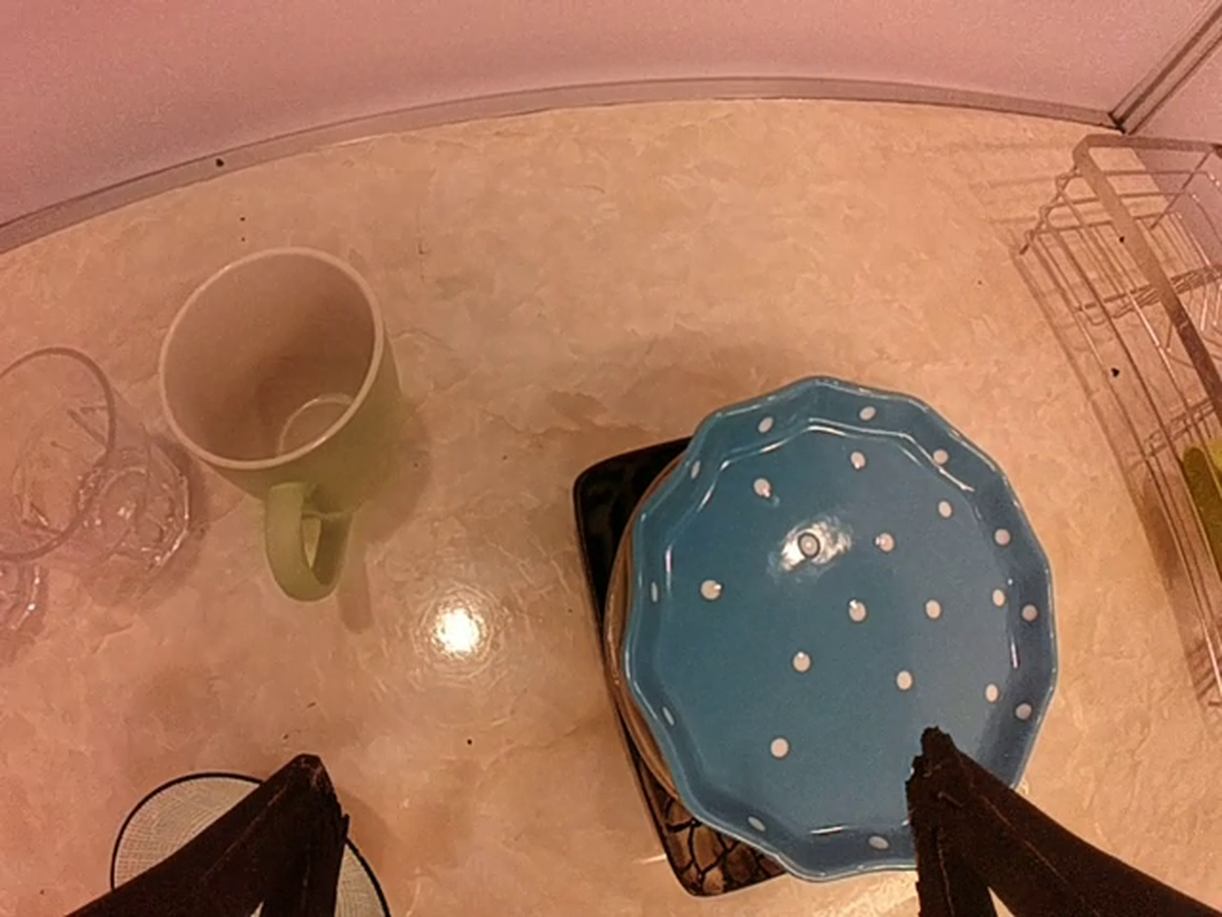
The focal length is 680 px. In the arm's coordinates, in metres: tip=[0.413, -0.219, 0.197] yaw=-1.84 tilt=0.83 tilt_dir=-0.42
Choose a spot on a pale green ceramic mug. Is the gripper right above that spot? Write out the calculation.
Pale green ceramic mug: pixel (287, 409)
Going straight down, the gripper lands at: (548, 736)
Gap right in the image ≈ -0.123 m
Gap up in the image ≈ 0.137 m
Image right, in the arm's axes = (cos(yaw), sin(yaw)) = (cos(-1.84), sin(-1.84)) = (-0.266, -0.964)
Image up, in the arm's axes = (-sin(yaw), cos(yaw)) = (0.964, -0.266)
Move = gap right × image right + gap up × image up = -0.123 × (-0.266, -0.964) + 0.137 × (0.964, -0.266) = (0.165, 0.082) m
Goal = tip + move = (0.413, -0.219) + (0.165, 0.082) = (0.578, -0.137) m
Distance to move = √(0.165² + 0.082²) = 0.184 m
Lined up (within 0.02 m)? 0.184 ≥ 0.02, so no
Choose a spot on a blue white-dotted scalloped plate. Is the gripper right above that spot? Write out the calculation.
Blue white-dotted scalloped plate: pixel (831, 623)
Going straight down, the gripper lands at: (548, 736)
Gap right in the image ≈ 0.104 m
Gap up in the image ≈ 0.040 m
Image right, in the arm's axes = (cos(yaw), sin(yaw)) = (cos(-1.84), sin(-1.84)) = (-0.266, -0.964)
Image up, in the arm's axes = (-sin(yaw), cos(yaw)) = (0.964, -0.266)
Move = gap right × image right + gap up × image up = 0.104 × (-0.266, -0.964) + 0.040 × (0.964, -0.266) = (0.011, -0.111) m
Goal = tip + move = (0.413, -0.219) + (0.011, -0.111) = (0.424, -0.330) m
Distance to move = √(0.011² + (-0.111)²) = 0.112 m
Lined up (within 0.02 m)? 0.112 ≥ 0.02, so no
